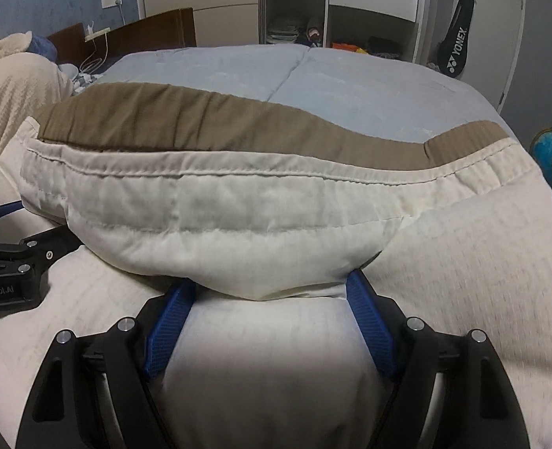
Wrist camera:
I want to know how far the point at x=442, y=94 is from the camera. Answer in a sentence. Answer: In camera coordinates, the point at x=442, y=94 has a depth of 42.9 cm.
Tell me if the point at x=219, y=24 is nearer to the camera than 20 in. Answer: no
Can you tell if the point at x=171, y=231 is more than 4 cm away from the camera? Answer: yes
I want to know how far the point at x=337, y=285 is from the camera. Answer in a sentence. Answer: In this image, the depth of the point at x=337, y=285 is roughly 12.0 cm.
